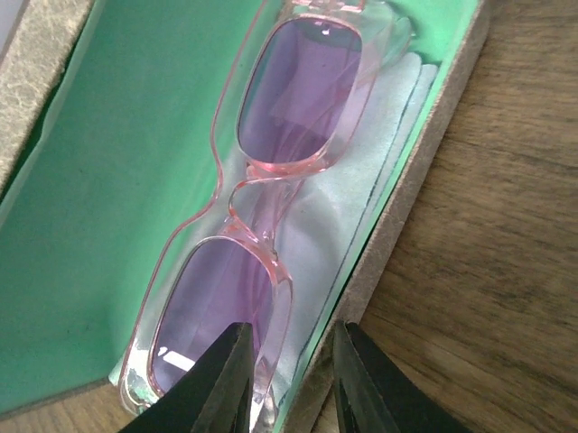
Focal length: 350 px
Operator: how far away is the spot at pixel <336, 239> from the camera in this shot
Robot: The camera is 104 mm from the spot at pixel <336, 239>.
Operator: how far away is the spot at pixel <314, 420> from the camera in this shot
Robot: The camera is 104 mm from the spot at pixel <314, 420>.
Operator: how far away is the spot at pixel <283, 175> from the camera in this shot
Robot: The camera is 117 mm from the spot at pixel <283, 175>.
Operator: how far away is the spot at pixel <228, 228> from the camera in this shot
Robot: The camera is 124 mm from the spot at pixel <228, 228>.
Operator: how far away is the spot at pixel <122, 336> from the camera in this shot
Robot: The camera is 139 mm from the spot at pixel <122, 336>.
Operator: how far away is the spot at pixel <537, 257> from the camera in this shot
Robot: The camera is 86 mm from the spot at pixel <537, 257>.
